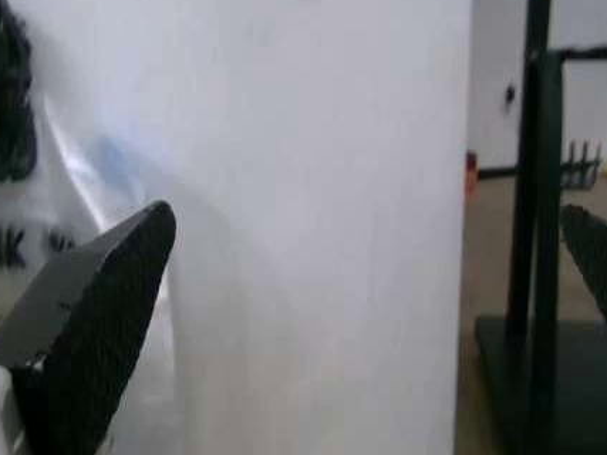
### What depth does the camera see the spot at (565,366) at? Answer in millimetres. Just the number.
980

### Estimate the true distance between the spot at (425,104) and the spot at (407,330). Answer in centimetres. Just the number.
21.4

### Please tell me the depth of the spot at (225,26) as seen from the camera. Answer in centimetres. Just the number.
48.3

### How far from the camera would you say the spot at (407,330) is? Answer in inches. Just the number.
23.1

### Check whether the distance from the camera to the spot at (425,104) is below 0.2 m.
No

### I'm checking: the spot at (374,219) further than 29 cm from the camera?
Yes

